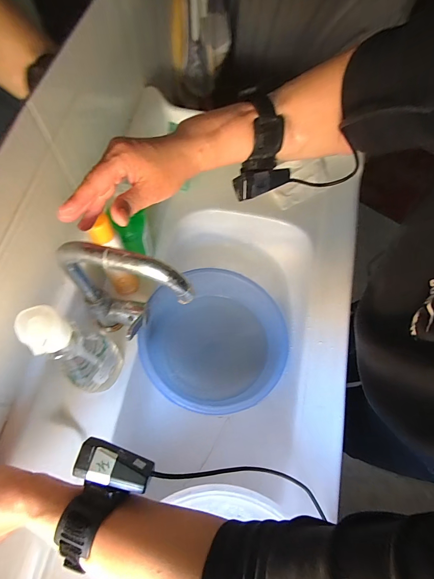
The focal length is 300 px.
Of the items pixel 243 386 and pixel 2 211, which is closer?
pixel 2 211

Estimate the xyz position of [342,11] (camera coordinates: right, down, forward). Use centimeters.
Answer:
(33.2, -71.6, 93.7)

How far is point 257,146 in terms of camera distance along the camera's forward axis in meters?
0.369

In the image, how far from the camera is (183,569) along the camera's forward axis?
0.609 feet

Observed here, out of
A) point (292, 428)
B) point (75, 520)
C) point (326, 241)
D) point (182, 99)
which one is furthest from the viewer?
point (182, 99)

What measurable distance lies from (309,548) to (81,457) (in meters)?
0.205

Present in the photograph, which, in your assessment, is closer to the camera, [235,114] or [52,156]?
[235,114]

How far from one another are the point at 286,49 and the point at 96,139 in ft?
2.119

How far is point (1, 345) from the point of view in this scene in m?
0.356

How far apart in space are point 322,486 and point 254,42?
1.255m

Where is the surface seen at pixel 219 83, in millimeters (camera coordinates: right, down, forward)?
(5, -690, 1172)

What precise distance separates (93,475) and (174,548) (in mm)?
97

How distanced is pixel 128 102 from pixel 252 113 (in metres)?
0.504

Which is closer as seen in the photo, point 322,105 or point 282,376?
point 322,105

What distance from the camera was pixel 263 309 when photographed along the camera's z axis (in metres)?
0.614

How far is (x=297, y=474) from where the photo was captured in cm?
42.0

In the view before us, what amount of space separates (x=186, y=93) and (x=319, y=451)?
96.1 centimetres

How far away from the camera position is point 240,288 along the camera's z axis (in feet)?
2.012

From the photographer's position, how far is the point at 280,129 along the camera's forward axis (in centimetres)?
36.5

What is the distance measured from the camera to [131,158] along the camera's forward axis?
319 millimetres

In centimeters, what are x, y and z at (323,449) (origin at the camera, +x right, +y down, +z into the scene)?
(16.6, 25.3, 42.6)

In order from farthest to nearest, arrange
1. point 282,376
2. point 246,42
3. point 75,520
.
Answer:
point 246,42
point 282,376
point 75,520

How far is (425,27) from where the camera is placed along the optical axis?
1329 mm
